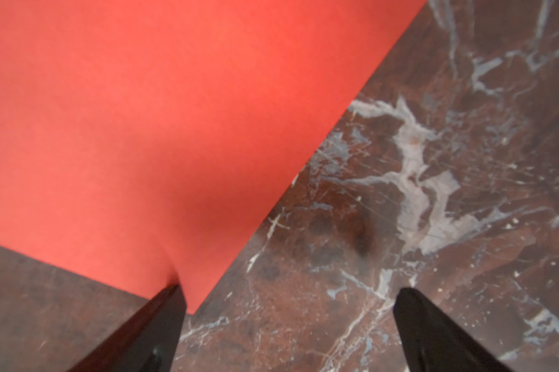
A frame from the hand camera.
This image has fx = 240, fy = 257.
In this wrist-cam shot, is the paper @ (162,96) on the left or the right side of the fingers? left
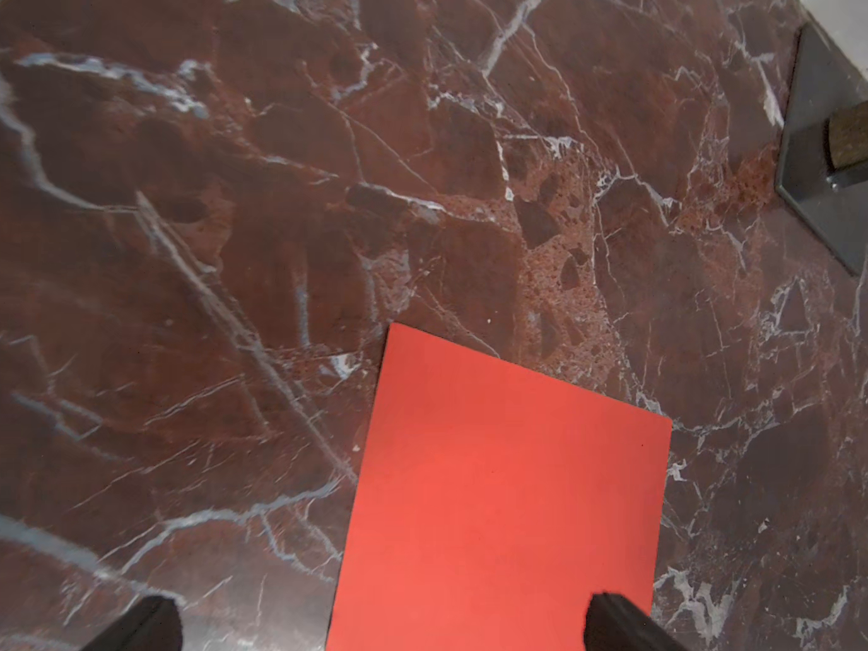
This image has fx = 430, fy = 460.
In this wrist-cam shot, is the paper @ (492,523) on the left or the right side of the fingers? right
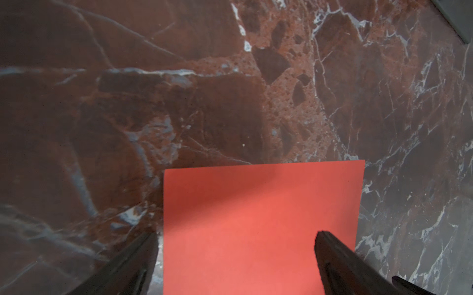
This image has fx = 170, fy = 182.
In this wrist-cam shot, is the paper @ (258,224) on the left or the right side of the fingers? right
